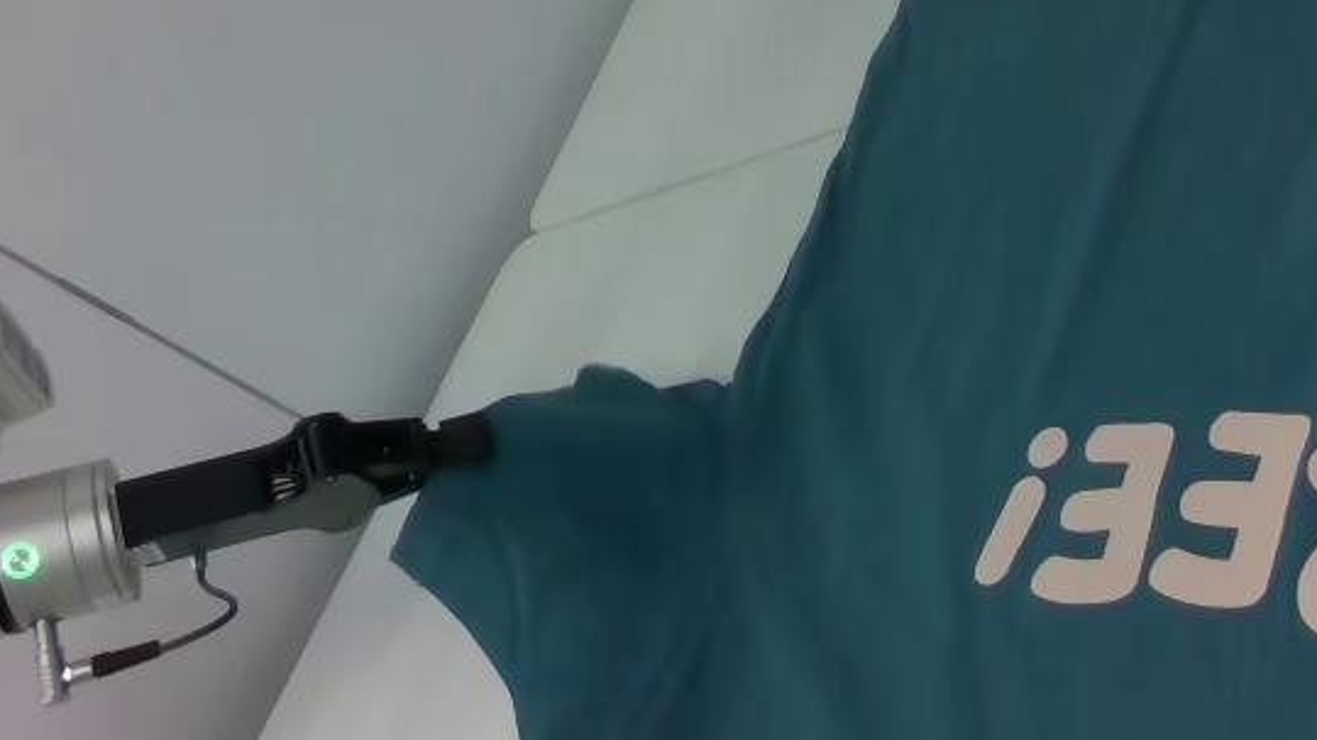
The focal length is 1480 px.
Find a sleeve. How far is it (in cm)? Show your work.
Position in the image: (543, 543)
Edge pixels: (497, 456), (661, 591)
Size in pixels = sqrt((661 - 497)**2 + (591 - 456)**2) = 212 px
True size ~ 8.3 cm
Distance from the camera = focal length * true size / size in pixels = 1480 * 8.3 / 212 = 57.9 cm
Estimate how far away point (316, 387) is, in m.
0.945
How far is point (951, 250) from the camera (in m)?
0.543
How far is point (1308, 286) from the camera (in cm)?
39.6
